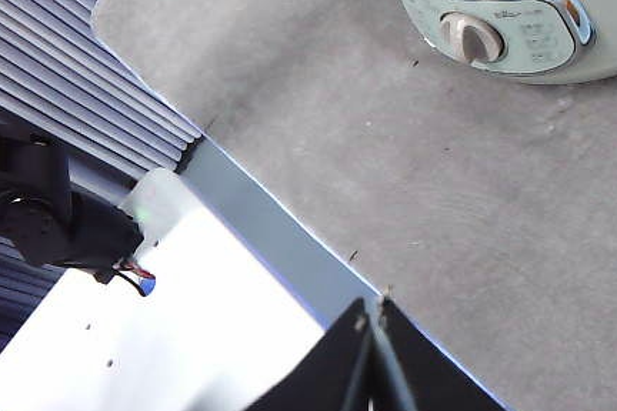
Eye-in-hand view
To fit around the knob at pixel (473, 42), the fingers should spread 0.04 m.
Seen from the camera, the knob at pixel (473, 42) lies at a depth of 0.37 m.
